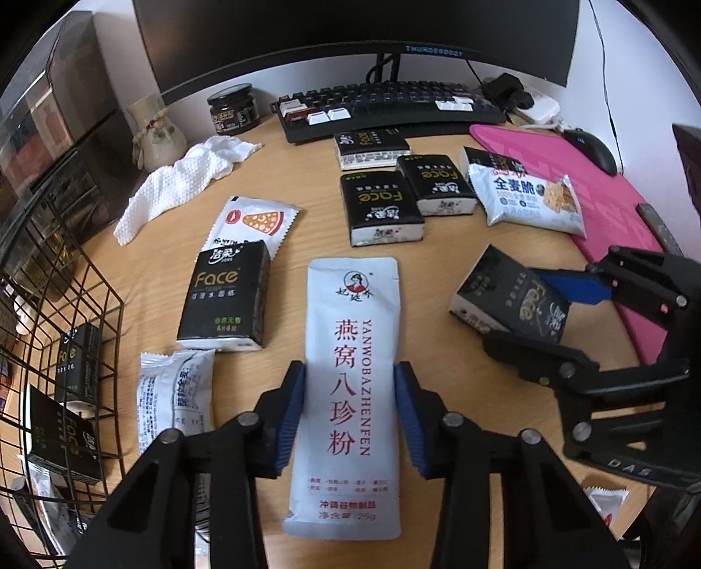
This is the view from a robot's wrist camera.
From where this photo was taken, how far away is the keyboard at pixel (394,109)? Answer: 25.1cm.
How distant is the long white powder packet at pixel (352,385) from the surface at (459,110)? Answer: 34.6cm.
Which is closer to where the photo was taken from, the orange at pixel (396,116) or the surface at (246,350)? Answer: This image doesn't seem to have an orange in it.
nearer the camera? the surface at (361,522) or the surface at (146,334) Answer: The surface at (361,522).
